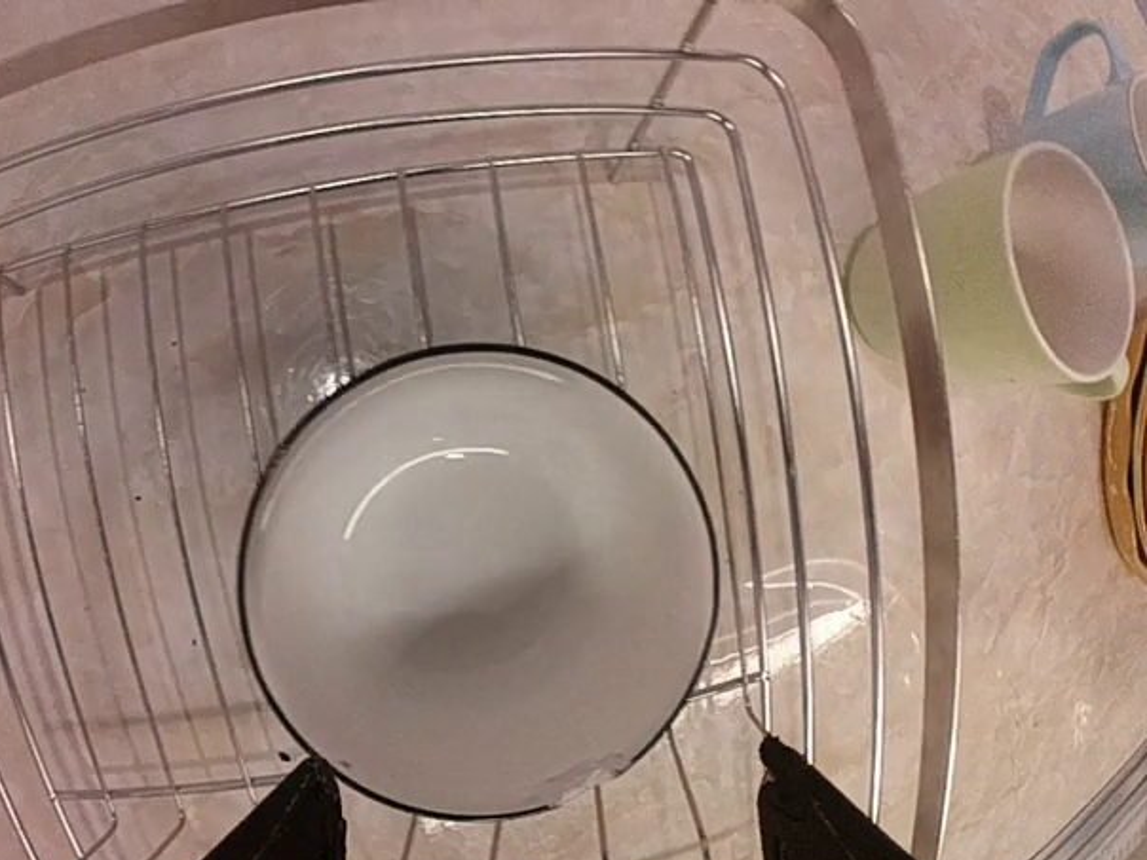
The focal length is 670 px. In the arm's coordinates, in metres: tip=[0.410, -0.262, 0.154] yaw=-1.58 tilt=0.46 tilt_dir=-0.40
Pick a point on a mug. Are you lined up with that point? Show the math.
Mug: at (1030, 270)
Where the gripper would land: (470, 589)
Gap right in the picture: about 0.217 m
Gap up in the picture: about 0.118 m
Picture right, in the arm's axes = (cos(yaw), sin(yaw)) = (cos(-1.58), sin(-1.58)) = (-0.009, -1.000)
Picture up, in the arm's axes = (-sin(yaw), cos(yaw)) = (1.000, -0.009)
Move = gap right * picture right + gap up * picture up = 0.217 * (-0.009, -1.000) + 0.118 * (1.000, -0.009) = (0.116, -0.218) m
New position = tip + move = (0.410, -0.262) + (0.116, -0.218) = (0.526, -0.480) m
Length of the move = sqrt(0.116^2 + (-0.218)^2) = 0.247 m
Lined up (within 0.02 m)? 0.247 >= 0.02, so no
